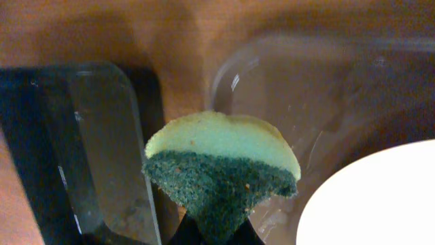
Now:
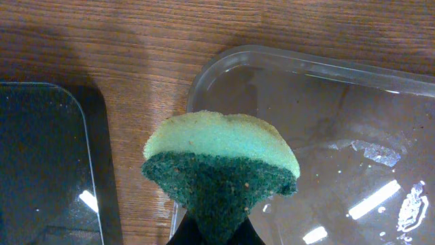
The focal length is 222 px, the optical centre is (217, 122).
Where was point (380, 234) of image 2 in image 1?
out of view
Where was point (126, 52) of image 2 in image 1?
[177, 27]
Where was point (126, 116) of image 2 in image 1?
[179, 97]
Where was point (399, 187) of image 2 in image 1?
out of view
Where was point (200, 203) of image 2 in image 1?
on the gripper
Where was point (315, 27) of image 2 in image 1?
out of view
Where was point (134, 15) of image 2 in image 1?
out of view
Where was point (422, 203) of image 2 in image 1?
out of view
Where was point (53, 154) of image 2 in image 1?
[119, 134]
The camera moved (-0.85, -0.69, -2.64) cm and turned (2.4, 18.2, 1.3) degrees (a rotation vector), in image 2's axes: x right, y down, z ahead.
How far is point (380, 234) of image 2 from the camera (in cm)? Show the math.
Same point in image 1: out of view, so can't triangulate
Depth ≈ 21.6 cm
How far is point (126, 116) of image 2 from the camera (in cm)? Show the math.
Same point in image 1: (179, 97)
Lens distortion: small
Corrected for the turn = (179, 97) rotated by (-2.4, -18.2, -1.3) degrees = (99, 106)
Disparity in x = 99 - 126 = -27 px
Pixels from centre = 99 - 217 = -118 px
Depth = (focal length * move right - pixels from centre * move ahead) / disparity = (222 * (-0.85) - (-118) * (-2.64)) / (-27) = (-188.7 - 311.52) / (-27) = -500.22 / (-27) = 18.5 cm
